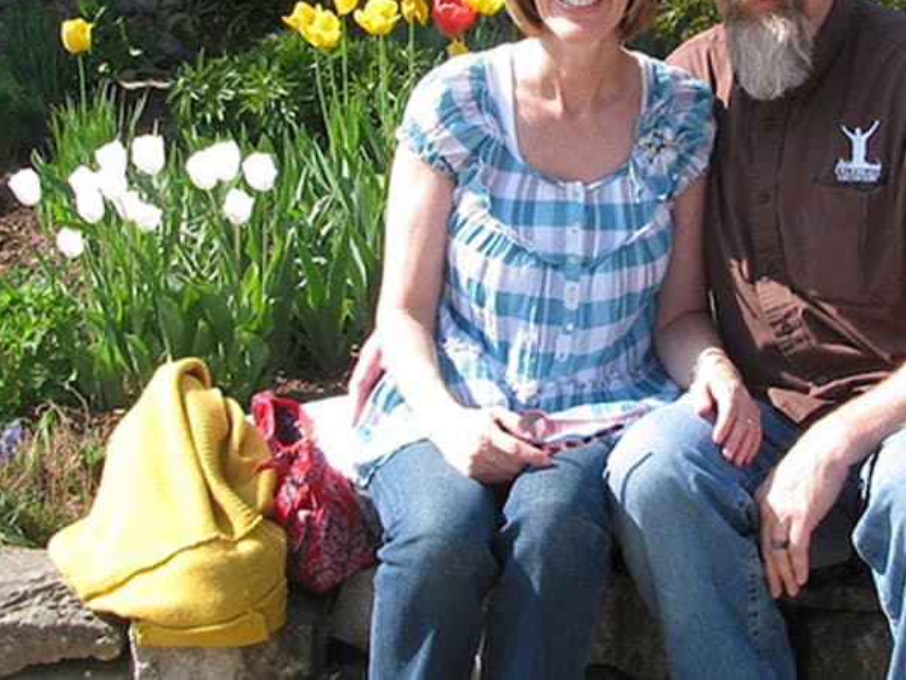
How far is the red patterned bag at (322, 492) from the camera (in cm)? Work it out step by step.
Edges: (278, 393), (330, 591)
True span: about 28.4 cm
Span in the image = sqrt((330 - 278)^2 + (591 - 393)^2) = 205 px
Focal length: about 1690 px
Depth = focal length * true span / span in the image = 1690 * 28.4 / 205 = 234.1 cm
